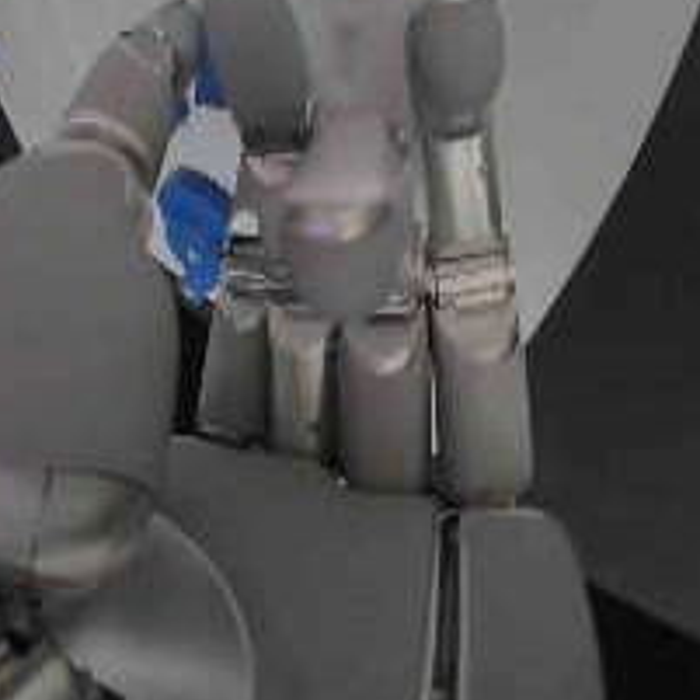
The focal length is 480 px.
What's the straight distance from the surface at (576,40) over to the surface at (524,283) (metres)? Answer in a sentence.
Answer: Taking depth into account, the surface at (576,40) and the surface at (524,283) are 0.071 m apart.
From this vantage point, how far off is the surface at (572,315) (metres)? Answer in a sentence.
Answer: The surface at (572,315) sits 0.159 m from the camera.
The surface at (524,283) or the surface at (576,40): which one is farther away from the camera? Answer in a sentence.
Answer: Checking the surface at (524,283) against the surface at (576,40), the farther from the camera turns out to be the surface at (524,283).
